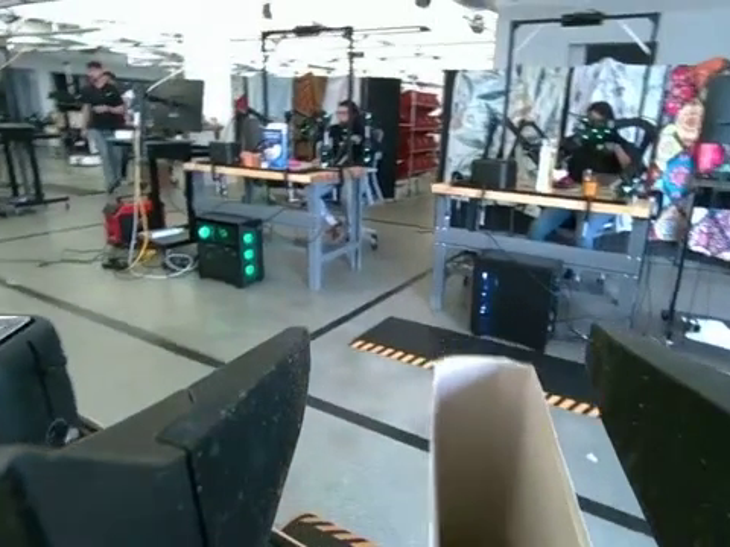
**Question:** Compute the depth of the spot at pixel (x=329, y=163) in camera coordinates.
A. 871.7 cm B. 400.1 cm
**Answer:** B. 400.1 cm

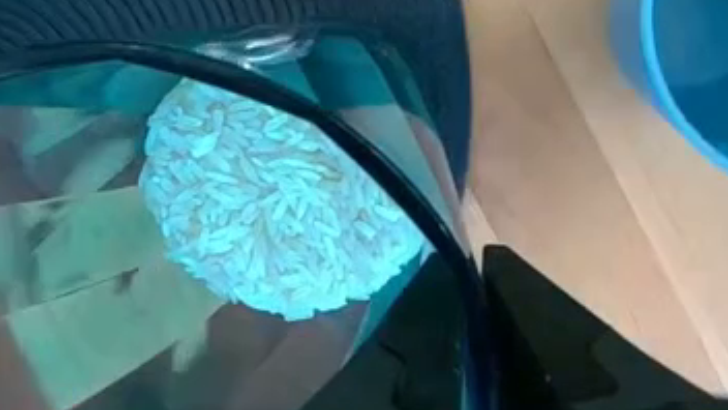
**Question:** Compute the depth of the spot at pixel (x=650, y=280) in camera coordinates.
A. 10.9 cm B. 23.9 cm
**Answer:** B. 23.9 cm

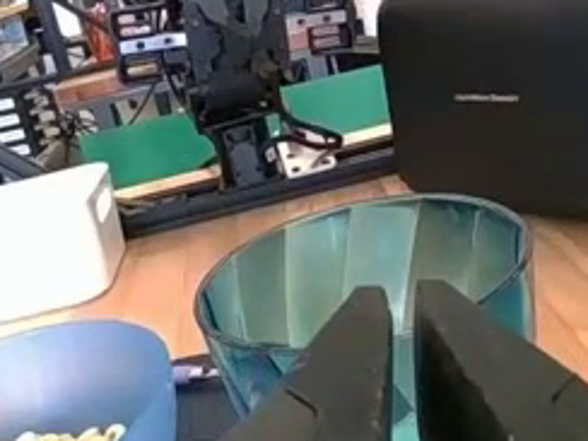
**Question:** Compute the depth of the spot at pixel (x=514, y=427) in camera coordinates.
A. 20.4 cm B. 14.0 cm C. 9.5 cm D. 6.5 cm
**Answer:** D. 6.5 cm

